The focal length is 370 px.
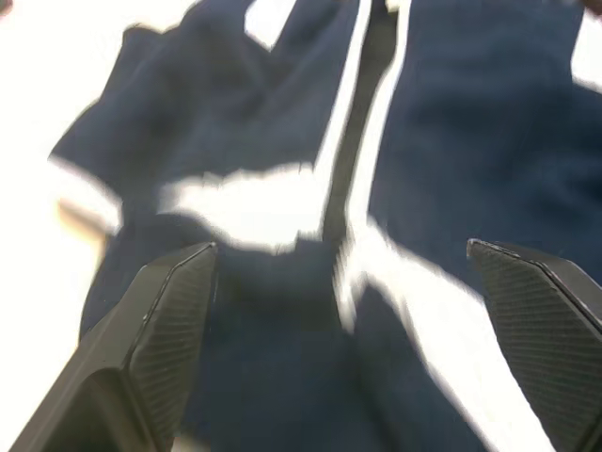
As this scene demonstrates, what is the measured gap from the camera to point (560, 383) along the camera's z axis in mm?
68

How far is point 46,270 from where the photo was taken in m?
0.175

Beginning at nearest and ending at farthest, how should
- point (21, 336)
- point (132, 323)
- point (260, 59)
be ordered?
point (132, 323), point (21, 336), point (260, 59)

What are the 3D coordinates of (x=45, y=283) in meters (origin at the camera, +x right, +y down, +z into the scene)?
(-0.119, 0.026, 0.171)

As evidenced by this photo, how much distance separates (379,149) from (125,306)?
0.480ft

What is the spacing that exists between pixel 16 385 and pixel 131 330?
125mm

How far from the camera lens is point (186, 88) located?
0.202 m

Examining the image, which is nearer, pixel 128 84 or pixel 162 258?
pixel 162 258

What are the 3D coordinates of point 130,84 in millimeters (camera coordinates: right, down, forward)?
(-91, -76, 195)

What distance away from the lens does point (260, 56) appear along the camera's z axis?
219 mm

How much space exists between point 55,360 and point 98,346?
0.118 metres

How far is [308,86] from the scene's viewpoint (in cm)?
20.6

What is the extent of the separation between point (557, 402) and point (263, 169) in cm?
14.2

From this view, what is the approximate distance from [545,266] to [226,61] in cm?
19.8

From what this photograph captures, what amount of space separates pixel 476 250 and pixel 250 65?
17.2 cm

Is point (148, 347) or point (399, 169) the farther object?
point (399, 169)

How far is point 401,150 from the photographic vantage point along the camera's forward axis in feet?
0.597

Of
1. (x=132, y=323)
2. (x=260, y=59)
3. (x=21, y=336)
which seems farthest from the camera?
(x=260, y=59)

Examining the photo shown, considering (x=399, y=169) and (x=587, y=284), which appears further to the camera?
(x=399, y=169)

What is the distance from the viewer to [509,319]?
8.5 centimetres

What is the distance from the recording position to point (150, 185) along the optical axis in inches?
6.92

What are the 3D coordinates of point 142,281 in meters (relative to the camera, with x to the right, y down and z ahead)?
(-0.030, 0.010, 0.071)

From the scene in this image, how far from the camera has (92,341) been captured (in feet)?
0.195
